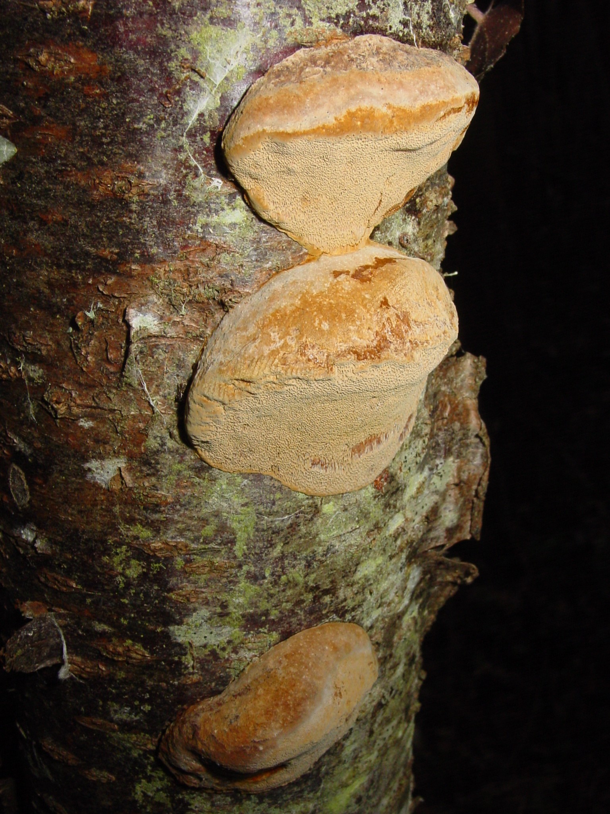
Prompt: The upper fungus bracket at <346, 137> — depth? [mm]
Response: Around 242 mm

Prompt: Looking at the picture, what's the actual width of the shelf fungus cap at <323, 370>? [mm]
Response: Around 72 mm

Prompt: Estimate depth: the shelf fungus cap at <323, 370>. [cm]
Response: Around 25.3 cm

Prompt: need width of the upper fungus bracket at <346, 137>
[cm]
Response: Around 5.7 cm

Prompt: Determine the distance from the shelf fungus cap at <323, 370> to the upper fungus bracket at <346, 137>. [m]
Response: Around 0.053 m

